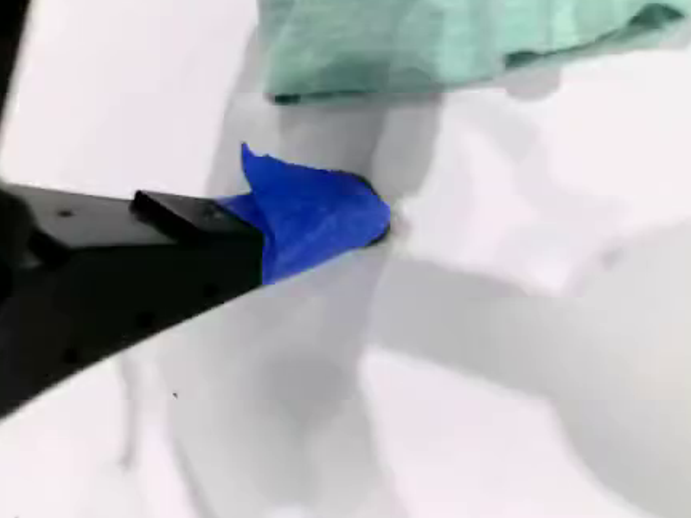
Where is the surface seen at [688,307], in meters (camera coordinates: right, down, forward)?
(0.040, 0.006, 0.071)

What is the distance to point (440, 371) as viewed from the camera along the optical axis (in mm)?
90

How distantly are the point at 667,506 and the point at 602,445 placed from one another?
0.033 ft

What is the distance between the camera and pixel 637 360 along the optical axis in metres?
0.075

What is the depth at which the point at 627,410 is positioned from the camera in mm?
76

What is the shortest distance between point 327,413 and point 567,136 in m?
0.057

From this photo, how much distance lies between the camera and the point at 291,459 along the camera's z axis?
0.108 meters

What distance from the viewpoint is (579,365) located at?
0.258ft

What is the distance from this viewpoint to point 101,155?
4.72 inches

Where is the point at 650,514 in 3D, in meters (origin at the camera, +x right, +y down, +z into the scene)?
(0.037, 0.031, 0.074)

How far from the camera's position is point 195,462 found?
0.118 metres

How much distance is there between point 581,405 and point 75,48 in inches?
4.26

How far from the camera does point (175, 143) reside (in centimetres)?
11.0

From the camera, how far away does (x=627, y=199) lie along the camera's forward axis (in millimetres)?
73

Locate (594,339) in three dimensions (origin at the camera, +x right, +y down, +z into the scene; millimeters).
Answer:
(32, 10, 77)
